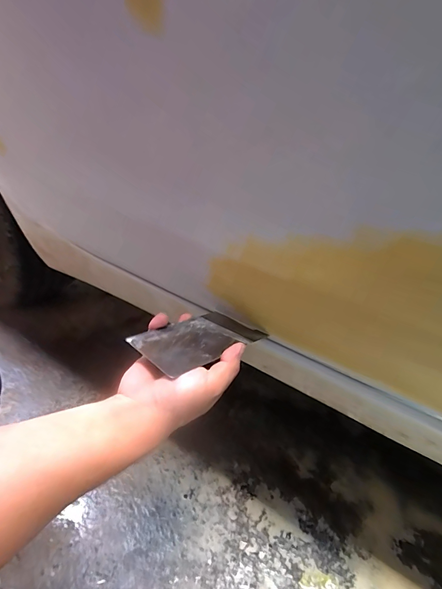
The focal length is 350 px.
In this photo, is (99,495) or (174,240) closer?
(174,240)

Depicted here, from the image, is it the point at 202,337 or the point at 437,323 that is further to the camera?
the point at 202,337

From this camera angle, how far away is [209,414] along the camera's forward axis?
0.659 metres

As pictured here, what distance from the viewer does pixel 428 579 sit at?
42.9 centimetres

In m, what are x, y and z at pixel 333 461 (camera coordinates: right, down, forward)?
(0.199, 0.302, 0.579)

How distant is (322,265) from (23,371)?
730mm

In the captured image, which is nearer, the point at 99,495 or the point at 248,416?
the point at 99,495

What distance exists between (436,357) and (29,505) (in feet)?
1.025

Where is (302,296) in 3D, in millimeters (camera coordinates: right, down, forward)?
(74, 6, 316)

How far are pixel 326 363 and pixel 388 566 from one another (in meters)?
0.342

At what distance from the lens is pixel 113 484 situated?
1.745ft

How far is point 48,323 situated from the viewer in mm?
920

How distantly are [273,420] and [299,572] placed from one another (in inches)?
10.11

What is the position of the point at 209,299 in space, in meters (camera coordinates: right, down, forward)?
(-0.013, 0.012, 0.420)

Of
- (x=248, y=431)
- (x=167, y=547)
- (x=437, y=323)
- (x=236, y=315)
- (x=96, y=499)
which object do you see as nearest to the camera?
(x=437, y=323)

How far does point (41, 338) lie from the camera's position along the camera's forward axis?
2.878 ft

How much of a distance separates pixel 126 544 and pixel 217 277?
0.403 meters

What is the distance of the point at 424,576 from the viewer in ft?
1.416

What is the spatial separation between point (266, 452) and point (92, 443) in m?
0.424

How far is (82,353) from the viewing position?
0.826m

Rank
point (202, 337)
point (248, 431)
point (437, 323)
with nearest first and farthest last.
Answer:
point (437, 323) < point (202, 337) < point (248, 431)

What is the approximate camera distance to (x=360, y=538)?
0.473 metres

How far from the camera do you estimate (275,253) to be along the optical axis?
31.5 cm
